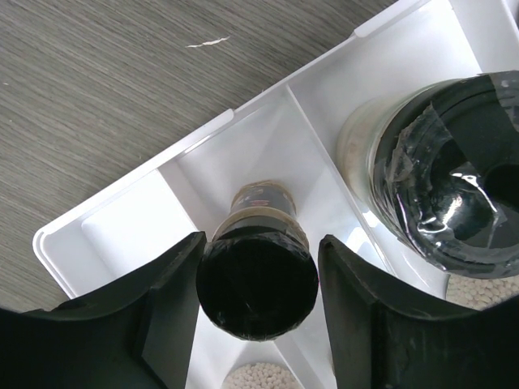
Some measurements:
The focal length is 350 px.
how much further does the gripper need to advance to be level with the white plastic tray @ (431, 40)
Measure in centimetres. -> 11.1 centimetres
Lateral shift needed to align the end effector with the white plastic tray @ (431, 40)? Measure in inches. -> Right by 3.8 inches
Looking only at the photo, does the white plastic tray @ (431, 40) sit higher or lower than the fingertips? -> Higher
